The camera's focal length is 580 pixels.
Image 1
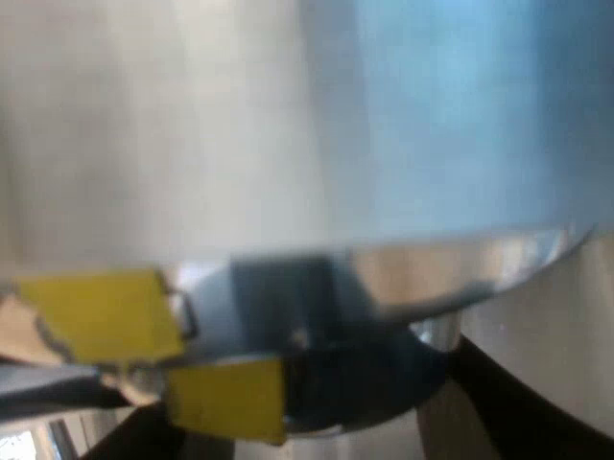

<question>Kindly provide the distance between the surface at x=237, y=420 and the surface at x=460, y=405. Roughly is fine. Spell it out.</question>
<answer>four centimetres</answer>
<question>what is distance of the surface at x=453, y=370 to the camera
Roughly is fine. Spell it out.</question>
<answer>nine centimetres</answer>
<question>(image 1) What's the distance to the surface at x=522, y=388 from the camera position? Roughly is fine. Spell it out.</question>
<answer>nine centimetres</answer>
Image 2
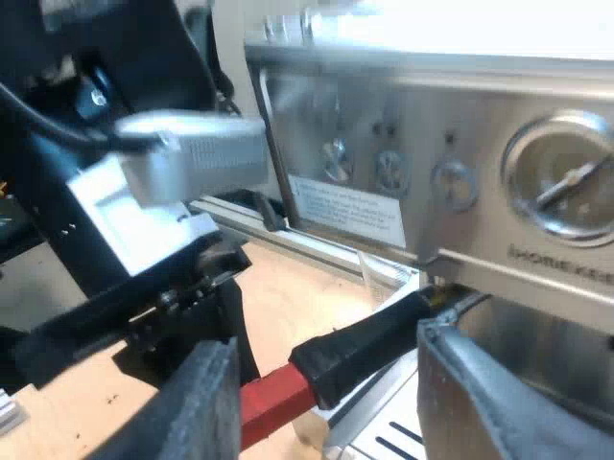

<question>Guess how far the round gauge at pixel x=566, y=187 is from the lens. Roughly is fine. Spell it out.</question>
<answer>twenty centimetres</answer>
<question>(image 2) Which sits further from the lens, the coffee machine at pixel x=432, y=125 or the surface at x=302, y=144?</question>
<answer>the surface at x=302, y=144</answer>
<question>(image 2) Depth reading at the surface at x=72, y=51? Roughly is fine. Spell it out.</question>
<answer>twenty-three centimetres</answer>
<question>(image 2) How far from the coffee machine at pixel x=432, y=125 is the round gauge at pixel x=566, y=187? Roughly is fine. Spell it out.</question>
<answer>five centimetres</answer>
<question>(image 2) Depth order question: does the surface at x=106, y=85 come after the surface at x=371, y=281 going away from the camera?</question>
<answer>no</answer>
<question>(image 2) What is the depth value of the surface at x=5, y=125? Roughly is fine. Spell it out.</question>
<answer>twenty-five centimetres</answer>
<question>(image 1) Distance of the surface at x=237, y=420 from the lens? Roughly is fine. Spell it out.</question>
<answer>eight centimetres</answer>
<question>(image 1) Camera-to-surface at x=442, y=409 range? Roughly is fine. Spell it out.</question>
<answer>ten centimetres</answer>
